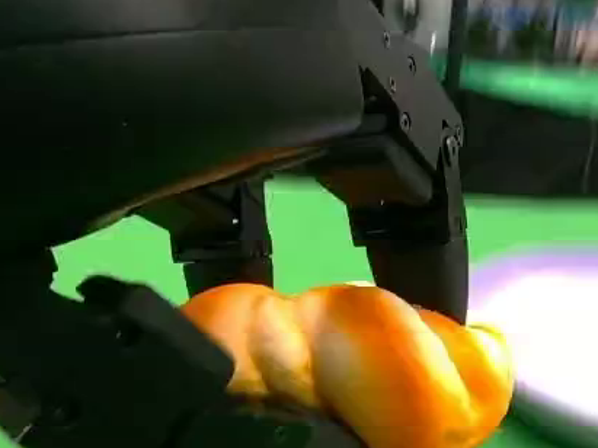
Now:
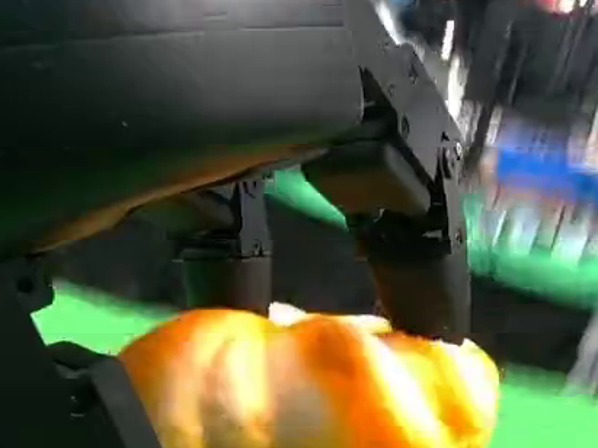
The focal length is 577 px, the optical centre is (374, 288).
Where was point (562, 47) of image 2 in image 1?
out of view
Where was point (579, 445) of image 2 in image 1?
out of view
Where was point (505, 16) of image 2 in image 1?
out of view
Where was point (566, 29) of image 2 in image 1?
out of view
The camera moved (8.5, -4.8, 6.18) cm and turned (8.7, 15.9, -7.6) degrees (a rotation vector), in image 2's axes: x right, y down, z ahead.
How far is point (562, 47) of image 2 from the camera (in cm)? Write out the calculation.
Match in image 1: out of view, so can't triangulate
Estimated depth ≈ 246.7 cm
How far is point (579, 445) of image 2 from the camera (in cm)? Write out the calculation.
Match in image 1: out of view, so can't triangulate
Estimated depth ≈ 46.4 cm
